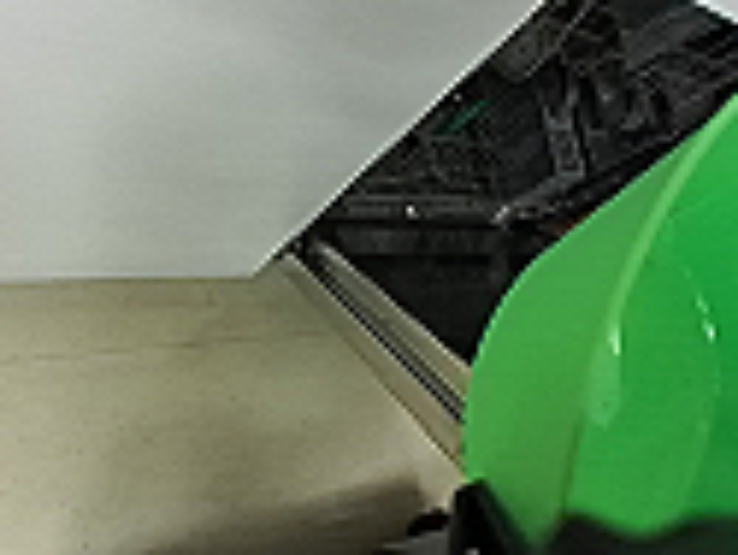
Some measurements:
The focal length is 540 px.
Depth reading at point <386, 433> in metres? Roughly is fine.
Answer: 1.09 m
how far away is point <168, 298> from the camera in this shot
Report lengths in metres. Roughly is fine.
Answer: 0.97 m
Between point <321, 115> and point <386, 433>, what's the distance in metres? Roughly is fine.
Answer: 0.77 m
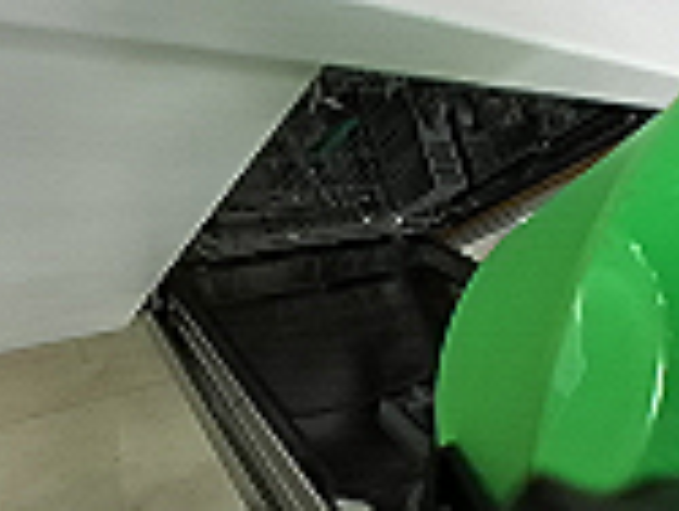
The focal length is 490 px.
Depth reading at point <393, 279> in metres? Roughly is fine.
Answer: 0.91 m
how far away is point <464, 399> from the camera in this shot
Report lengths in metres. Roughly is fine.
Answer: 0.12 m
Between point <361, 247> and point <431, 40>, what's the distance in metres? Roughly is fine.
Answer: 0.74 m
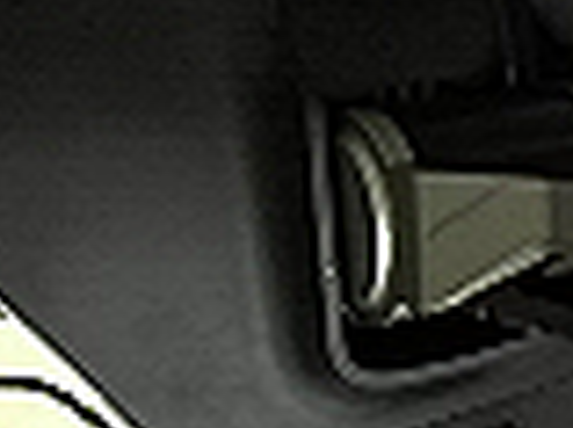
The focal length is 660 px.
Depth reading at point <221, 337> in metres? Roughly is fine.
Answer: 0.39 m
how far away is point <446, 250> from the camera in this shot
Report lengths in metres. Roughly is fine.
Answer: 0.31 m
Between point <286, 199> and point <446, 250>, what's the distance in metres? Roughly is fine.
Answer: 0.11 m
